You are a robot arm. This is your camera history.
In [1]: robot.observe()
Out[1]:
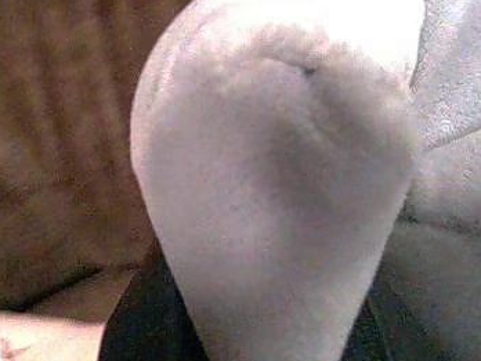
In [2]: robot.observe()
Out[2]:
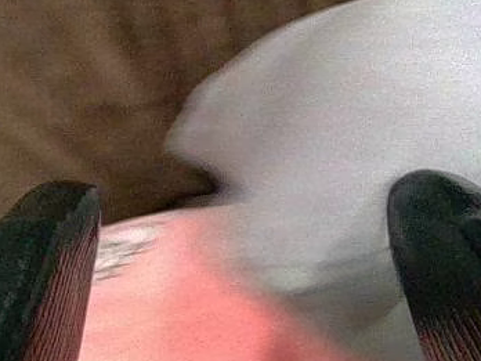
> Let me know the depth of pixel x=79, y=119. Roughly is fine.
Roughly 46 cm from the viewpoint.
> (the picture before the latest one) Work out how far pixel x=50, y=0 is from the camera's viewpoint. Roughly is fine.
Pixel x=50, y=0 sits about 42 cm away.
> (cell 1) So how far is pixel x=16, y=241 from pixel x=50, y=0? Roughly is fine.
Estimated: 21 cm.
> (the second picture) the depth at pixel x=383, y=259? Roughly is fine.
Estimated at 11 cm.
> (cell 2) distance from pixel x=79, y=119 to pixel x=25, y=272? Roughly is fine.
About 41 cm.
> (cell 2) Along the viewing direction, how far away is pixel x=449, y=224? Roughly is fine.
Around 8 cm.
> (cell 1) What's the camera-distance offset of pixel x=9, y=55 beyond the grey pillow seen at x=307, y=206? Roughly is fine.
About 37 cm further away.
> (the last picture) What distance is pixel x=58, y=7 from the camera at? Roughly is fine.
43 cm, roughly.
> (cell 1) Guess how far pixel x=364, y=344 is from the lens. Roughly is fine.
The depth is 6 cm.
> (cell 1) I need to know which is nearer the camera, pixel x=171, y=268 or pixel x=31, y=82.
Pixel x=171, y=268 is nearer.
